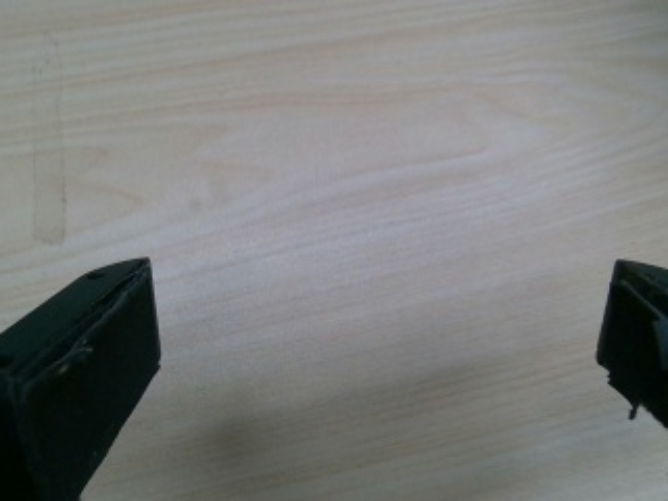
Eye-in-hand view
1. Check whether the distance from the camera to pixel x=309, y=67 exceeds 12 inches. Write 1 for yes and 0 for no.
0
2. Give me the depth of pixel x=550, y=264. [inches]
5.4 inches
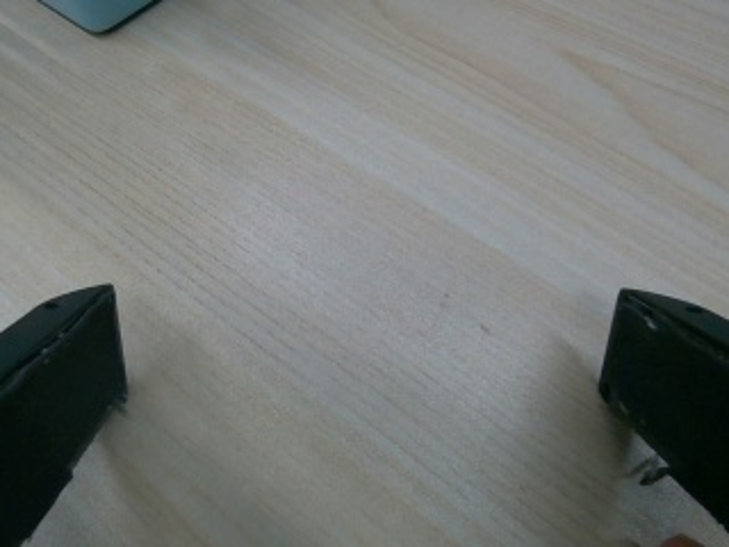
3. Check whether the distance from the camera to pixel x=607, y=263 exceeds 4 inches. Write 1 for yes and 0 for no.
1
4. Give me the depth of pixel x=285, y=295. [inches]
5.2 inches
